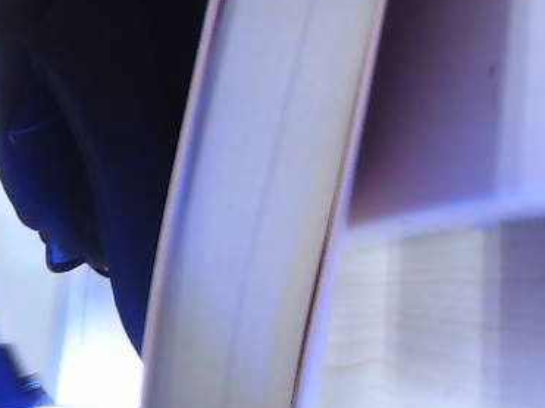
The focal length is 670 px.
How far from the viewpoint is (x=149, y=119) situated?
0.30m

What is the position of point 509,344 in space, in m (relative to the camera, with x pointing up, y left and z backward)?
(-0.043, -0.073, -0.203)

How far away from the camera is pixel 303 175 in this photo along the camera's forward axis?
0.08m

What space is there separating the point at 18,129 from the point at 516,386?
216 millimetres

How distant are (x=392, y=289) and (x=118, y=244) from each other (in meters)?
0.13

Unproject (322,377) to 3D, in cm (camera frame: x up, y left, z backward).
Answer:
(-9.5, -2.7, -36.4)

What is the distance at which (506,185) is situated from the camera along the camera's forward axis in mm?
209

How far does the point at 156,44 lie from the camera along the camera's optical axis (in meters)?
0.30

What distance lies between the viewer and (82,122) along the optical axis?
27.9 cm

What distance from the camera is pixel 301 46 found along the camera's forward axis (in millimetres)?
81

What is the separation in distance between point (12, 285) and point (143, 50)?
562 millimetres

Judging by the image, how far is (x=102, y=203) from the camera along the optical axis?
0.983 ft

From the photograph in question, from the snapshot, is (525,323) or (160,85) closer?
(525,323)

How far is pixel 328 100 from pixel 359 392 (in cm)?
25.8

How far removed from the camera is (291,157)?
81mm

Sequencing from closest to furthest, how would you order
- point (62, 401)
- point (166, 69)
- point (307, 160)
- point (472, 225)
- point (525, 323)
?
point (307, 160)
point (525, 323)
point (472, 225)
point (166, 69)
point (62, 401)

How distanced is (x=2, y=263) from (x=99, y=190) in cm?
54.2

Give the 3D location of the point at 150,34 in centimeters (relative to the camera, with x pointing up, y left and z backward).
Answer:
(7.5, 5.4, -29.9)

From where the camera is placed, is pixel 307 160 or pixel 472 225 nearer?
pixel 307 160

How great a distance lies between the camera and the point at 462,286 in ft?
0.76

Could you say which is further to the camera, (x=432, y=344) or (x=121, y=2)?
(x=121, y=2)

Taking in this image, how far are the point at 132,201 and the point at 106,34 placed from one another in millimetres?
73

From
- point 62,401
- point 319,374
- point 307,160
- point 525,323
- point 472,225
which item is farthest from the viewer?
point 62,401
